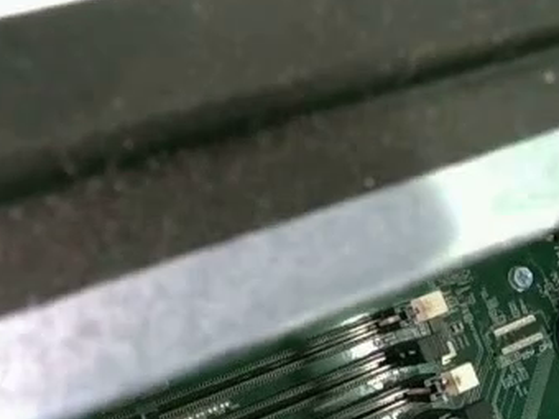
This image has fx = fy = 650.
From the lens, the spot at pixel [104, 64] is about 30 millimeters away.
Along the camera's viewing axis, the spot at pixel [535, 344] is 196 millimeters out.
The spot at pixel [403, 314] sits 179 millimeters from the camera.
The camera is separated from the spot at pixel [498, 276] by 200 millimeters.
The distance from the camera to the spot at pixel [285, 78] comes out to 33 millimeters.
The spot at pixel [240, 326] is at a depth of 30 millimeters.
